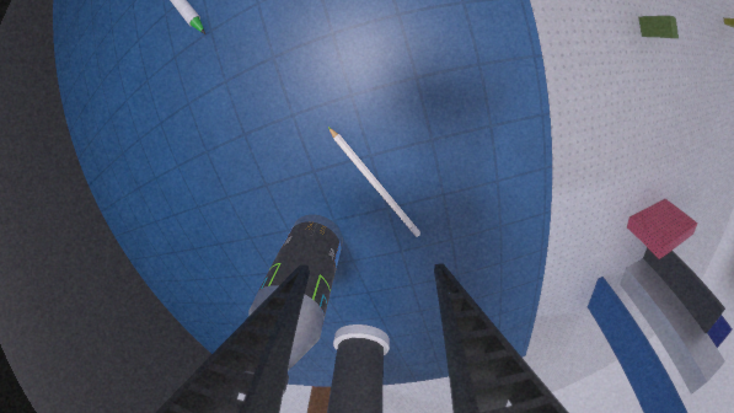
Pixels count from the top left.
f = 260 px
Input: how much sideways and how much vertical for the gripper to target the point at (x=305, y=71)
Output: Left by 0.067 meters; up by 0.079 meters.
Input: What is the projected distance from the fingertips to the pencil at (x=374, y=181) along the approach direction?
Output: Roughly 0.146 meters.
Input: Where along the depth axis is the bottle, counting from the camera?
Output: Roughly 0.224 meters.
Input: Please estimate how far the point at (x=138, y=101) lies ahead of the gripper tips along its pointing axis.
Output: Roughly 0.157 meters.
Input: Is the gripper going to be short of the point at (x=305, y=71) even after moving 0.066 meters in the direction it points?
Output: Yes.
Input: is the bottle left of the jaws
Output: Yes.
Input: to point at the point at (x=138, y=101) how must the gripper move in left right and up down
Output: Left by 0.314 meters; up by 0.084 meters.
